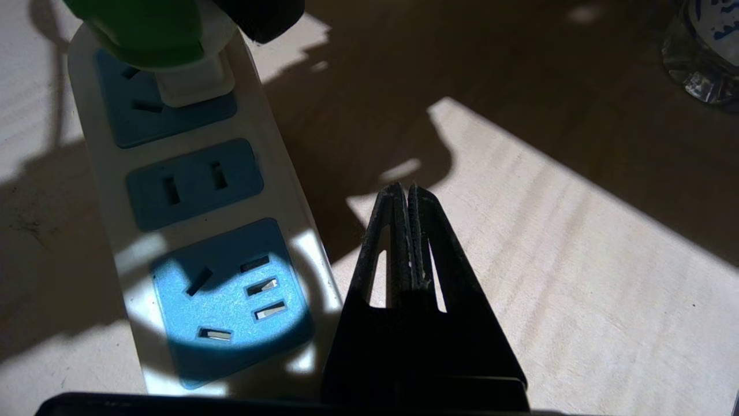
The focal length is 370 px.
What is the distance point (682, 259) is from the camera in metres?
0.163
